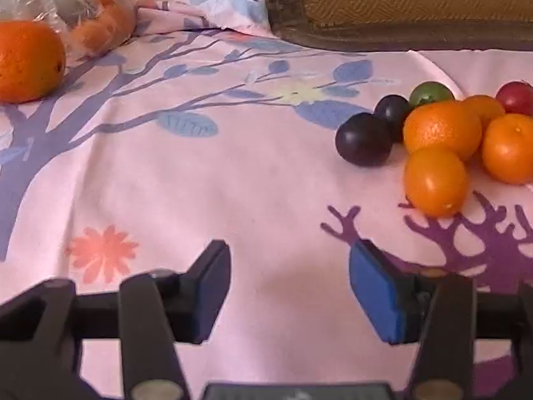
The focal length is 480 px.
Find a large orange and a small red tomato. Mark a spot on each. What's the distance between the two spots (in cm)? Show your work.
Large orange: at (439, 123), depth ~ 22.3 cm
Small red tomato: at (517, 97), depth ~ 27.3 cm
Offset in the image plane ~ 7.0 cm
Depth offset = 27.3 - 22.3 = 5.0 cm
Total distance = sqrt(offset in the image plane**2 + depth offset**2) = sqrt(7.0**2 + 5.0**2) = 8.6 cm
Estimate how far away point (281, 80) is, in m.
0.332
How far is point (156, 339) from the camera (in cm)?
7.4
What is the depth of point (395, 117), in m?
0.258
